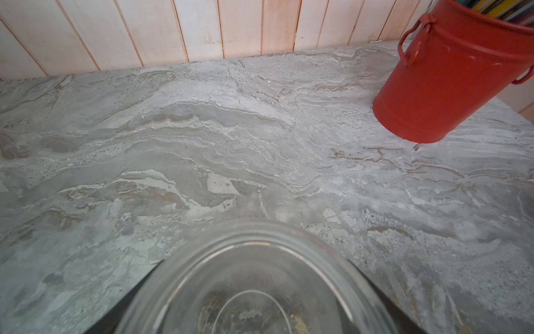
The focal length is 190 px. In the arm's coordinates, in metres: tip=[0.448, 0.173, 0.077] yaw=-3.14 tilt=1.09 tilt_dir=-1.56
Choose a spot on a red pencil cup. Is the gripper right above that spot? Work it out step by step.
Red pencil cup: at (451, 81)
Where the gripper would land: (258, 284)
Offset right in the picture ~ 0.180 m
Offset up in the picture ~ 0.148 m
Picture right, in the arm's axes = (cos(yaw), sin(yaw)) = (cos(-3.14), sin(-3.14)) = (-1.000, -0.002)
Picture up, in the arm's axes = (-sin(yaw), cos(yaw)) = (0.002, -1.000)
Move = offset right * picture right + offset up * picture up = 0.180 * (-1.000, -0.002) + 0.148 * (0.002, -1.000) = (-0.180, -0.148) m
New position = tip + move = (0.448, 0.173) + (-0.180, -0.148) = (0.268, 0.025) m
Length of the move = sqrt((-0.180)**2 + (-0.148)**2) = 0.233 m
Lined up (within 0.02 m)? 0.233 >= 0.02, so no
